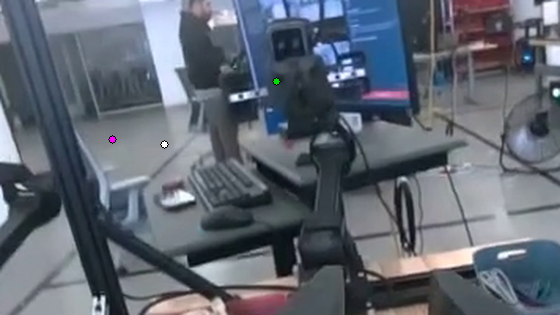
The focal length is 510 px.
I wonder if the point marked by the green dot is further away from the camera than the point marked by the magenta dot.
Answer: Nope
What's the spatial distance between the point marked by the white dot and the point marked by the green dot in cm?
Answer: 383
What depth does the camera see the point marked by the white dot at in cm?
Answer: 434
